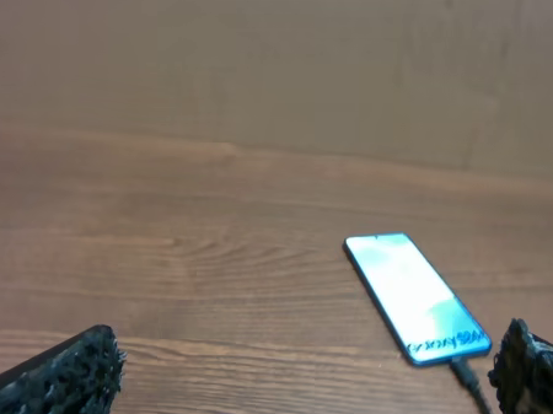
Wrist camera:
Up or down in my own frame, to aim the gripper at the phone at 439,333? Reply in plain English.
Go down.
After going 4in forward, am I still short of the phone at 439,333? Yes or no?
yes
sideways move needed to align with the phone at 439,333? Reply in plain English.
Something like 3.9in right.
